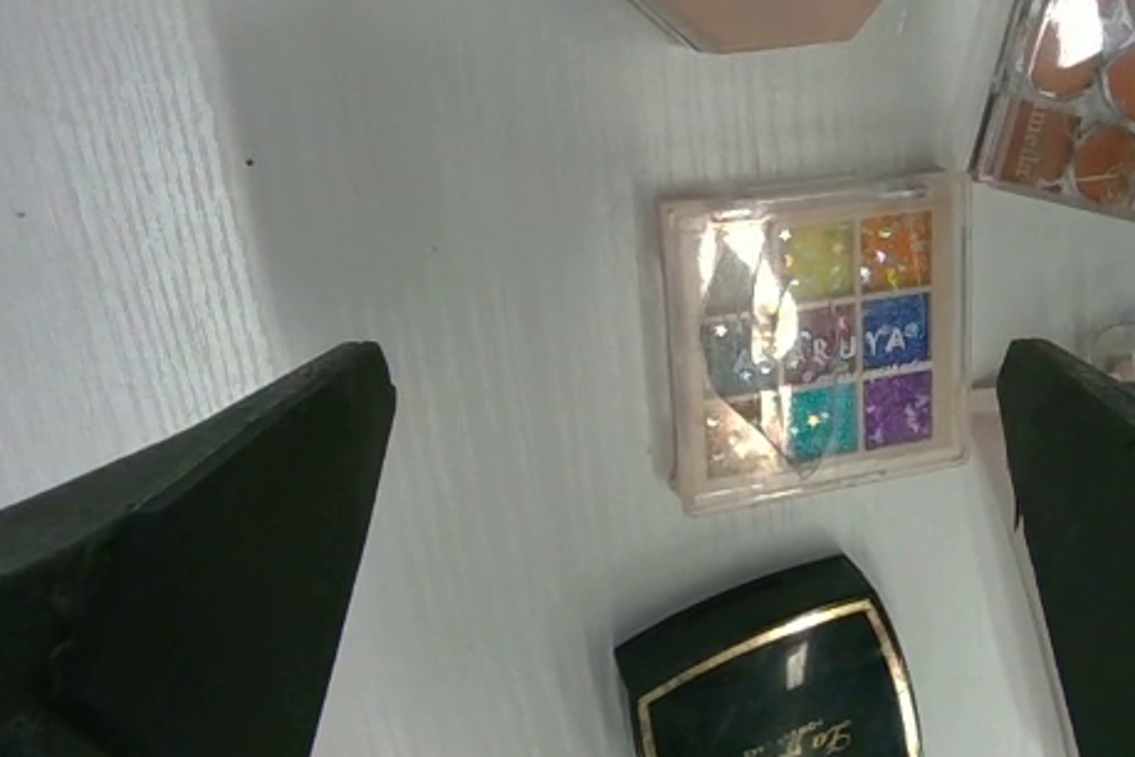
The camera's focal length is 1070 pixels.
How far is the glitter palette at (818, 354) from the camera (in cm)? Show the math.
Actual size ≈ 7.1 cm
Edge pixels: (802, 189), (832, 486)
Size in pixels = √((832 - 802)² + (486 - 189)²) = 299 px
Distance from the camera = focal length × actual size / size in pixels = 1070 × 7.1 / 299 = 25.4 cm
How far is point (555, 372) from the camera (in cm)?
23.2
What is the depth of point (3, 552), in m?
0.077
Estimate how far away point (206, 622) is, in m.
0.093
